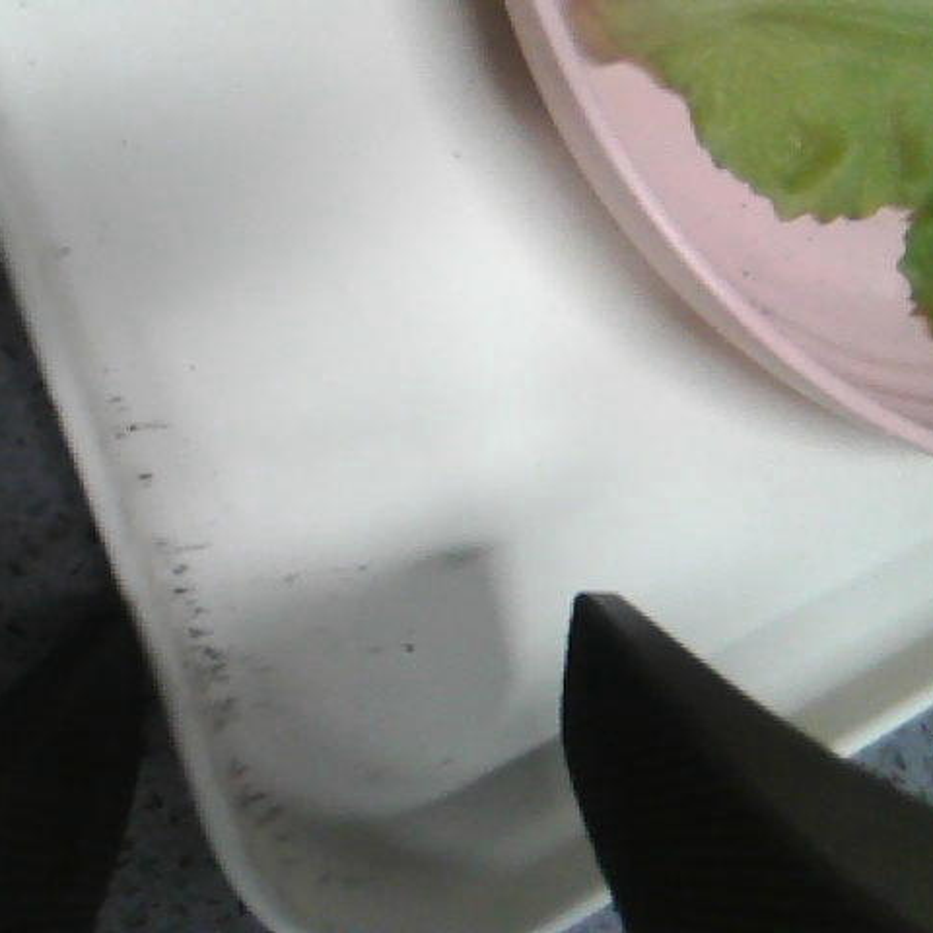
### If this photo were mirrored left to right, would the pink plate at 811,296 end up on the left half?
yes

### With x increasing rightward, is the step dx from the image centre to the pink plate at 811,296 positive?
yes

